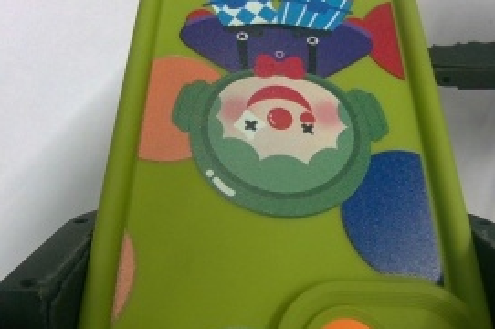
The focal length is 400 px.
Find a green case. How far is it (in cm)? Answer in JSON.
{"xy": [285, 304], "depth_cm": 6.8}
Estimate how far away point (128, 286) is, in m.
0.068
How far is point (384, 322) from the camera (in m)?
0.067
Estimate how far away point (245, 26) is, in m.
0.093
